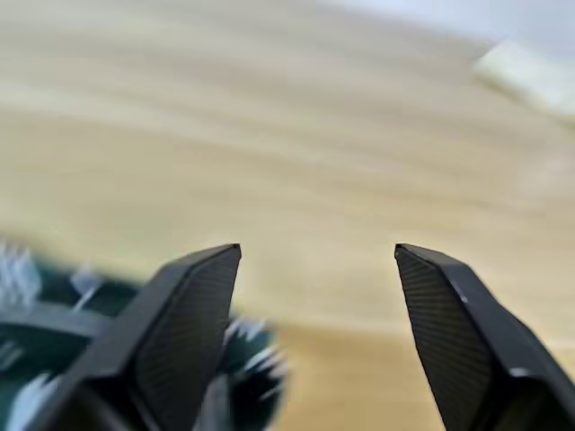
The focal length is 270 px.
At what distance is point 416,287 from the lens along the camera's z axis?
8.4 cm

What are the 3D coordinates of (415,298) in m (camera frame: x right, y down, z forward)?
(0.039, 0.021, 0.085)

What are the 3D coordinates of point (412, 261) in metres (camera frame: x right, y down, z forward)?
(0.039, 0.010, 0.086)

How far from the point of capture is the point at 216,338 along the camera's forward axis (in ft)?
0.28

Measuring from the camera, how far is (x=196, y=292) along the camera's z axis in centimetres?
6.9

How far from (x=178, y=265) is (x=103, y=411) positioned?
0.108 feet

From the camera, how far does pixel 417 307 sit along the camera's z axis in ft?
0.28

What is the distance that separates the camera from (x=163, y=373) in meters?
0.06

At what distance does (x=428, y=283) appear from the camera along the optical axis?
0.247 feet

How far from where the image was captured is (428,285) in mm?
75

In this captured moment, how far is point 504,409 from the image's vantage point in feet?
0.17

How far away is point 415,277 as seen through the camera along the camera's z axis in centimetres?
8.4

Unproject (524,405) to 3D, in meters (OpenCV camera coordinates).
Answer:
(0.044, 0.033, 0.050)

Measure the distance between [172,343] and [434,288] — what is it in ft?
0.21
